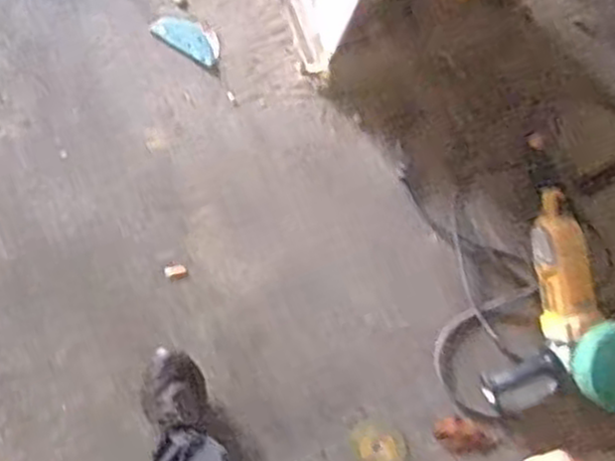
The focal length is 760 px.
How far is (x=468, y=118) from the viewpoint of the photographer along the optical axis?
156.8cm

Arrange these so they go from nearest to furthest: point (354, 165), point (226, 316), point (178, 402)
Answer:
point (178, 402), point (226, 316), point (354, 165)

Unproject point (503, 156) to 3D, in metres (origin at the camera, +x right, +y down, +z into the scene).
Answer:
(0.382, -0.152, 1.561)

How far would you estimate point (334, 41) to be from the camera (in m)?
1.51

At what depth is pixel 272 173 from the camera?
5.038 feet

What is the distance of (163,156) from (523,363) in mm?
781

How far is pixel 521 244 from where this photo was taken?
5.025 ft

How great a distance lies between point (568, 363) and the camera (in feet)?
4.76

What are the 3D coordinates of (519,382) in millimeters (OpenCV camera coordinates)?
(382, 275, 1494)

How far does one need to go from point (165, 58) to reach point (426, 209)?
0.62 meters

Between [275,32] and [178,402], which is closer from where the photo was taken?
[178,402]

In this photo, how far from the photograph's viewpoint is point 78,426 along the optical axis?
4.351 feet

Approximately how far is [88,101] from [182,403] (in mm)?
631

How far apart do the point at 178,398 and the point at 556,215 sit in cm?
75.8

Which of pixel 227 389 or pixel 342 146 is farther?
pixel 342 146

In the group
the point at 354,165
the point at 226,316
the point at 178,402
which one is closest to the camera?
the point at 178,402

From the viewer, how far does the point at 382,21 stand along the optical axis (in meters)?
1.54

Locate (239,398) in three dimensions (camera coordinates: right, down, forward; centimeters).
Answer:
(-12.8, 30.1, 139.9)

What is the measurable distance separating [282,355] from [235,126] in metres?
0.46

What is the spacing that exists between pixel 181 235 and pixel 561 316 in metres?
0.71

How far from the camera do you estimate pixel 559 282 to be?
145.9 cm

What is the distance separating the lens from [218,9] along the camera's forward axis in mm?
1571
